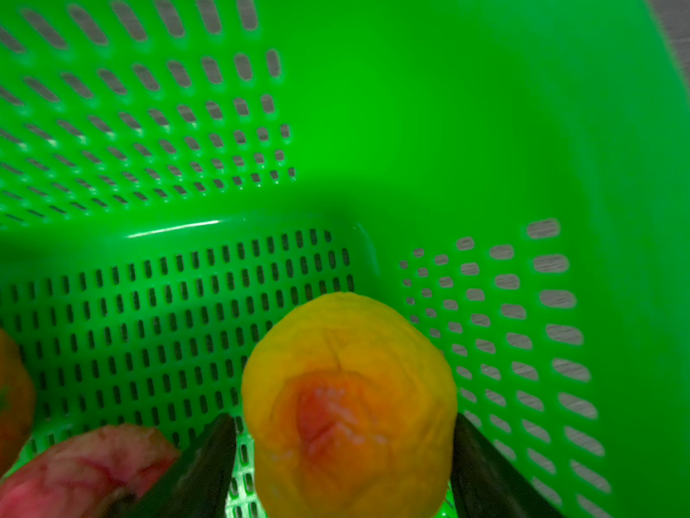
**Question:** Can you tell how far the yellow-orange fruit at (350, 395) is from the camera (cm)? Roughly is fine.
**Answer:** 7

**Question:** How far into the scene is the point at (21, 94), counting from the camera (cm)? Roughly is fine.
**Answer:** 7

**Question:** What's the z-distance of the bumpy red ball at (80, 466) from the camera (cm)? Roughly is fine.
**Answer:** 8

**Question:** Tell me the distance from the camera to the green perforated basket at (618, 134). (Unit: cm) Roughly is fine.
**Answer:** 5

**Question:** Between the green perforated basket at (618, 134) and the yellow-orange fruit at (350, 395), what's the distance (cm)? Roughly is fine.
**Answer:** 7

